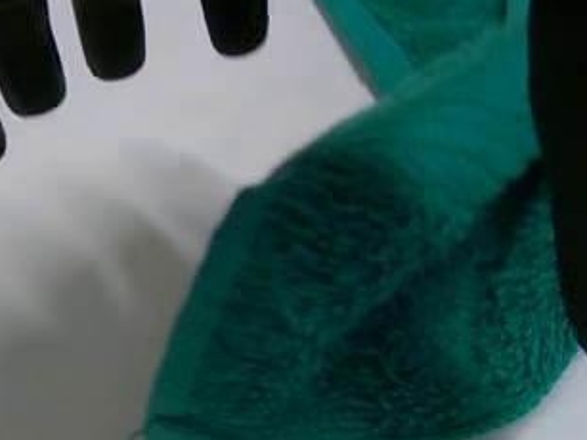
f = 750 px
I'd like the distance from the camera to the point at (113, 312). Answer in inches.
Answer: 7.8 in
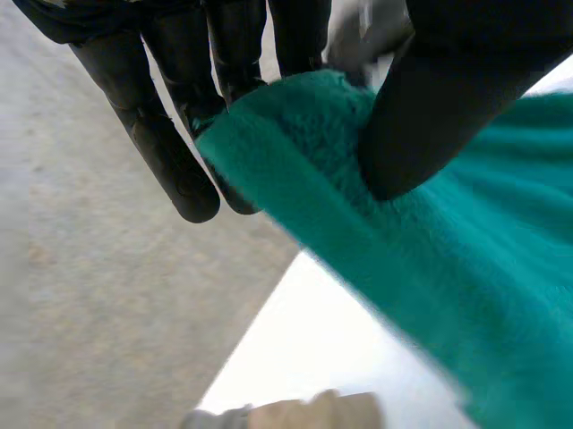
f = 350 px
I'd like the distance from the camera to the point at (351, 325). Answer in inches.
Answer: 20.2 in
